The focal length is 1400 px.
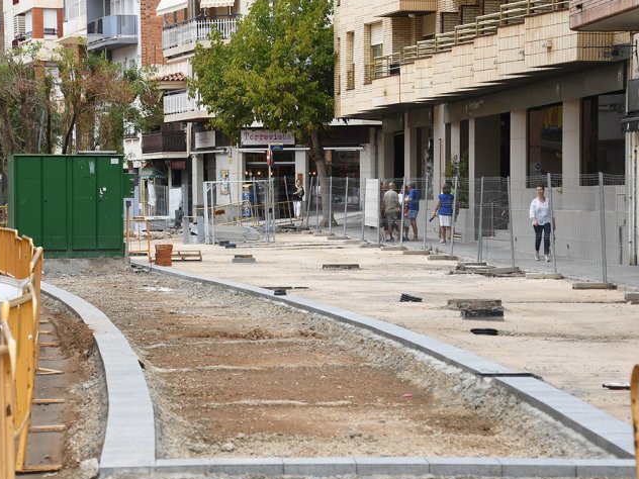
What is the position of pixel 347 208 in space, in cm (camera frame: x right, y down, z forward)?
(85, -94, 4256)

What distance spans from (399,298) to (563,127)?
1454cm

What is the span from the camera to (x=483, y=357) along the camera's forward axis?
1228cm

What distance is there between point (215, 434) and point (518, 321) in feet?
25.3

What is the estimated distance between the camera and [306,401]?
418 inches

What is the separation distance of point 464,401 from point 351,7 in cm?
3945

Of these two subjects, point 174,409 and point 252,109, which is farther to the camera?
point 252,109

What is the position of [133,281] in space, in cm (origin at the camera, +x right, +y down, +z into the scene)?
(-333, 75, 2514)

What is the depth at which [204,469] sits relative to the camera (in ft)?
23.7

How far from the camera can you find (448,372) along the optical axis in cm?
1157

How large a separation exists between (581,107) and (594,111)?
66cm

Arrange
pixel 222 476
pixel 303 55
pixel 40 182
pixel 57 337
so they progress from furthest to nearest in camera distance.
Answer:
pixel 303 55 > pixel 40 182 > pixel 57 337 > pixel 222 476

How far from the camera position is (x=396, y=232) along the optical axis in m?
38.1

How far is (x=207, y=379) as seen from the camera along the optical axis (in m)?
12.0

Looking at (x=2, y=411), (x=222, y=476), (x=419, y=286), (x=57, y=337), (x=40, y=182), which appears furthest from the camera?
(x=40, y=182)

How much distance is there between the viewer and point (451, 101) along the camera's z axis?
41765 mm

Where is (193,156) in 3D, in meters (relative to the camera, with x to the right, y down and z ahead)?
(-6.46, -4.28, 71.78)

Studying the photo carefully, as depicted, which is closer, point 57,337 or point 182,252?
point 57,337

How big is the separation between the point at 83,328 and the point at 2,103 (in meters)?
32.5

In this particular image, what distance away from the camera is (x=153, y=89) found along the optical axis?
6404cm

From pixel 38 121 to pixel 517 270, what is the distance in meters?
25.0

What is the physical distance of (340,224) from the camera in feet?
147

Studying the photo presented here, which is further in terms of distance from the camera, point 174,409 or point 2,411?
point 174,409
